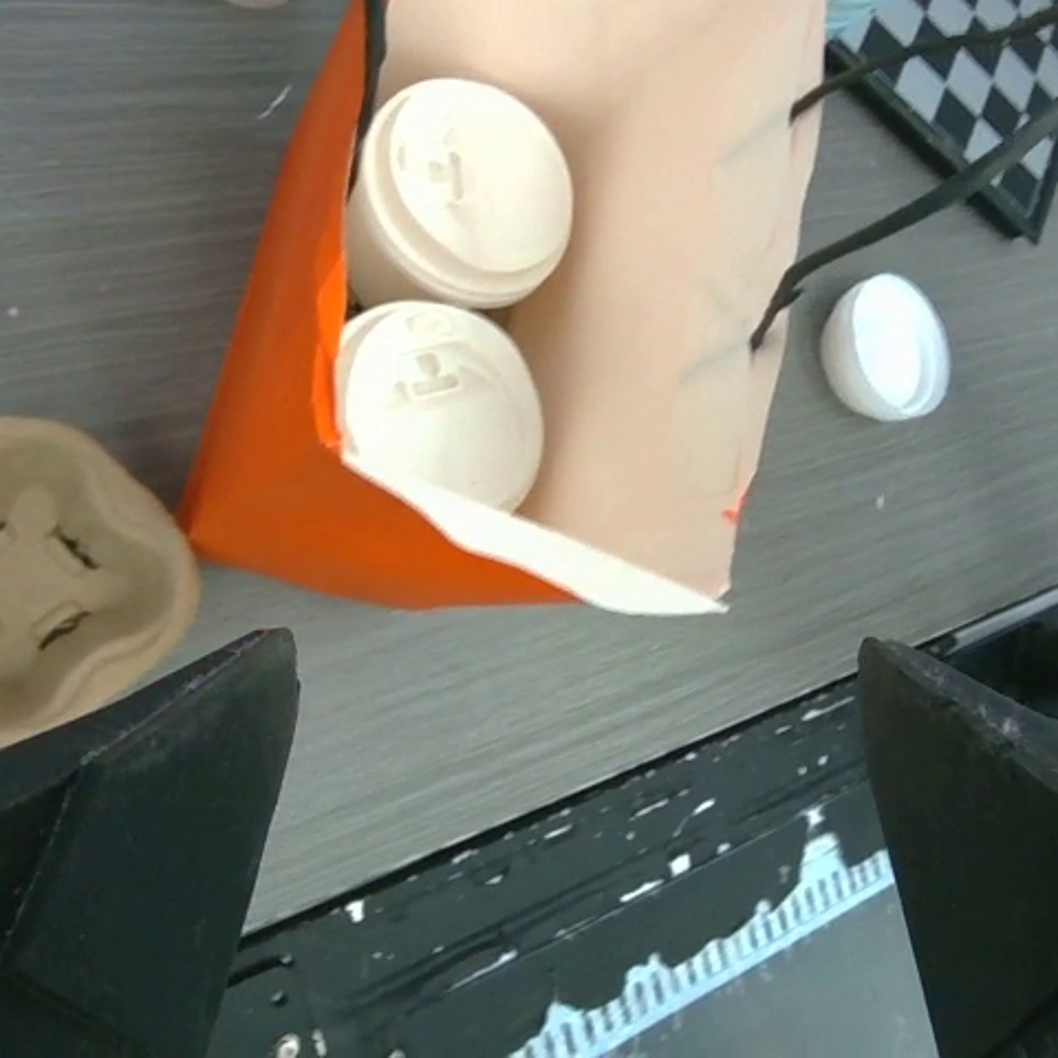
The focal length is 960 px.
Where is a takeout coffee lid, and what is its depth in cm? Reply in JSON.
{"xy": [463, 177], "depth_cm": 36.3}
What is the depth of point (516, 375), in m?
0.36
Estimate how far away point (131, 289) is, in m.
0.42
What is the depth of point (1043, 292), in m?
0.72
